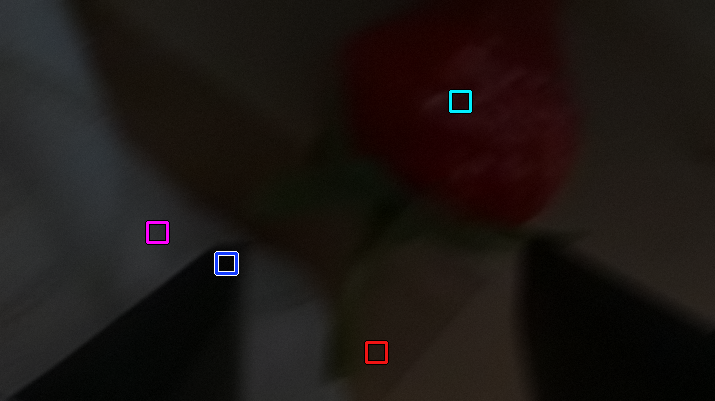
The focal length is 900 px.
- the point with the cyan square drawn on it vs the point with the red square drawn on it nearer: The point with the cyan square drawn on it
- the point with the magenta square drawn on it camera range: 4.8 inches
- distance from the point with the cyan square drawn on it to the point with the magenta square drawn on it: 1.9 inches
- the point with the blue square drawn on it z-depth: 3.9 inches
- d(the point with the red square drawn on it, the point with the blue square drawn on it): 1.9 inches
